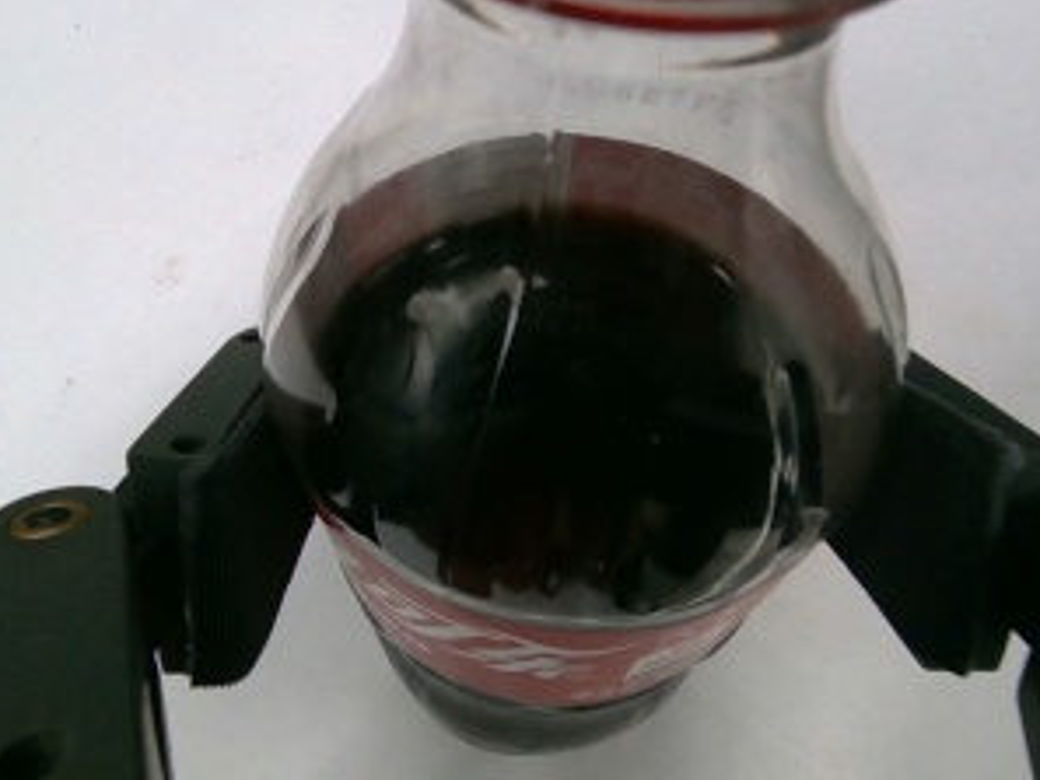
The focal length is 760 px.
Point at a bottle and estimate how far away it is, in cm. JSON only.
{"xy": [586, 299], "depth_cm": 6.5}
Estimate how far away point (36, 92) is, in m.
0.252
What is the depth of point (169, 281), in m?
0.216
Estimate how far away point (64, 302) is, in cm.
21.1
